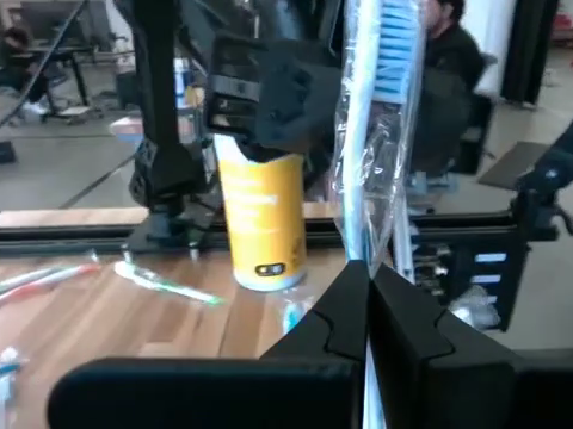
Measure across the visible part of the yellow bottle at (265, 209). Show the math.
True size ≈ 10.6 cm
Endpoints: (224, 215), (303, 205)
Size in pixels = √((303 - 224)² + (215 - 205)²) = 80 px
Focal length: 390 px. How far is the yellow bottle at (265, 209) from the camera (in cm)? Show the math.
Distance = focal length × true size / size in pixels = 390 × 10.6 / 80 = 51.7 cm
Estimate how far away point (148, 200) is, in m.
0.60
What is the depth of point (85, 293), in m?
0.55
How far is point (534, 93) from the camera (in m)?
4.07
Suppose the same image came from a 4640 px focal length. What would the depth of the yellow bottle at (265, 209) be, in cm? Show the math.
Distance = focal length × true size / size in pixels = 4640 × 10.6 / 80 = 614.8 cm
